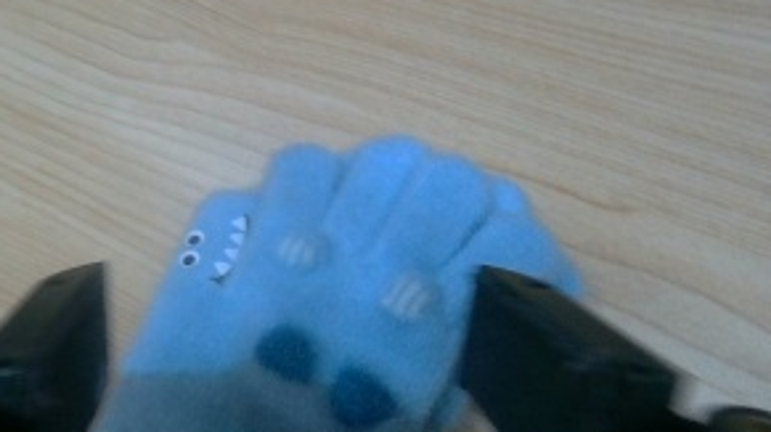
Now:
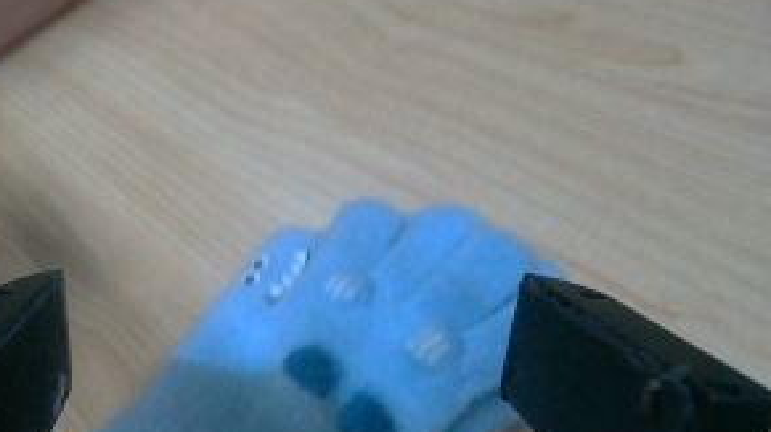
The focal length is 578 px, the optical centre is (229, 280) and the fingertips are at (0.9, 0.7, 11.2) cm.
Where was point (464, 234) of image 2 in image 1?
[412, 166]
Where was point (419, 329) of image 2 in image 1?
[392, 281]
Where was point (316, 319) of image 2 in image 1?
[278, 292]
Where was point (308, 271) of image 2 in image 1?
[253, 239]
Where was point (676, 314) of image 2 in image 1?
[629, 208]
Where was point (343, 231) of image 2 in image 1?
[279, 186]
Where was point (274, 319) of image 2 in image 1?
[229, 302]
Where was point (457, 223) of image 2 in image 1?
[399, 155]
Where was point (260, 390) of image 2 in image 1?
[235, 390]
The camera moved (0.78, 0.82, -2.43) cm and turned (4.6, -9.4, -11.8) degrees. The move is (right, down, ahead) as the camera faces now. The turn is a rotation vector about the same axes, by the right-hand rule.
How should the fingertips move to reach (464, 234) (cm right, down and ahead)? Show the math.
In image 1: (412, 166)
Lens distortion: small
With the camera's turn undone = (412, 166) rotated by (-4.6, 9.4, 11.8) degrees = (536, 259)
Shift in x = 536 - 464 = 72 px
Pixels from centre = 536 - 229 = 307 px
Depth = (focal length · move right - pixels from centre · move ahead) / shift = (578 · 0.78 - 307 · (-2.43)) / 72 = (450.84 - (-746.01)) / 72 = 1196.85 / 72 = 16.6 cm
Right of the camera = (x - centre x) · depth / focal length = (464 - 229) · 16.6 / 578 = 6.7 cm
Down from the camera = (y - centre y) · depth / focal length = (234 - 280) · 16.6 / 578 = -1.3 cm
From the fingertips = (right, down, depth) - fingertips = (6.7, -1.3, 16.6) - (0.9, 0.7, 11.2) = (5.8, -2.0, 5.4) cm
Is that point where the fingertips would close? no
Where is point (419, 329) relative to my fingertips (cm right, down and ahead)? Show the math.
In image 1: (392, 281)
Lens distortion: small
With the camera's turn undone = (392, 281) rotated by (-4.6, 9.4, 11.8) degrees = (492, 375)
Shift in x = 492 - 419 = 73 px
Pixels from centre = 492 - 229 = 263 px
Depth = (focal length · move right - pixels from centre · move ahead) / shift = (578 · 0.78 - 263 · (-2.43)) / 73 = (450.84 - (-639.09)) / 73 = 1089.93 / 73 = 14.9 cm
Right of the camera = (x - centre x) · depth / focal length = (419 - 229) · 14.9 / 578 = 4.9 cm
Down from the camera = (y - centre y) · depth / focal length = (329 - 280) · 14.9 / 578 = 1.3 cm
From the fingertips = (right, down, depth) - fingertips = (4.9, 1.3, 14.9) - (0.9, 0.7, 11.2) = (4.0, 0.6, 3.7) cm
Is that point where the fingertips would close? no
